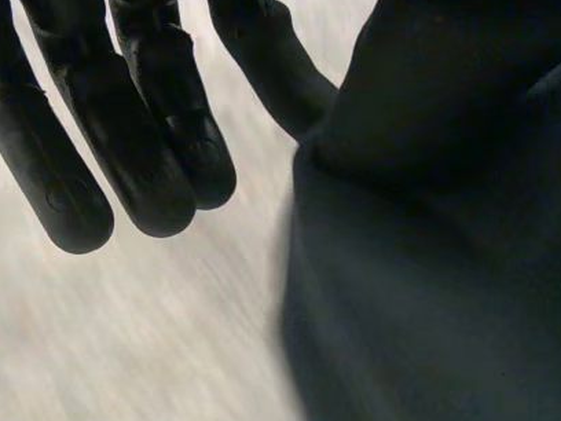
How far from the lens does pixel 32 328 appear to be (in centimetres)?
67.6

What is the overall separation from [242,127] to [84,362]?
406 millimetres

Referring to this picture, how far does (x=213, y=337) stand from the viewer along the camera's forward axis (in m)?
0.753

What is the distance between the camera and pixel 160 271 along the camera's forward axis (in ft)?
2.435

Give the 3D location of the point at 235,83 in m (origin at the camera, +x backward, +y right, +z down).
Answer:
(-0.820, -0.069, -0.190)

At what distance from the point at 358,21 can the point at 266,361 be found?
0.556 metres

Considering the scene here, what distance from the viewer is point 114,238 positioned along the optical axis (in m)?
0.728

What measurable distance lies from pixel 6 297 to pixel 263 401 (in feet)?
1.258

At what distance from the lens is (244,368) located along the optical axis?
761mm

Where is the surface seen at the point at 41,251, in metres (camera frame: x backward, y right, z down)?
(-0.694, -0.321, 0.054)

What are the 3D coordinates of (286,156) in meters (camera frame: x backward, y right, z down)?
(-0.830, 0.008, -0.081)

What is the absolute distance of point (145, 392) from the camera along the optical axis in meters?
0.710

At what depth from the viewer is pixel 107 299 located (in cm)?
71.3

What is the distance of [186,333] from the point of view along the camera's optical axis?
0.741 metres

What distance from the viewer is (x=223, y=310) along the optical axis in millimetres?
763

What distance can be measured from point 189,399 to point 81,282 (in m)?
0.220
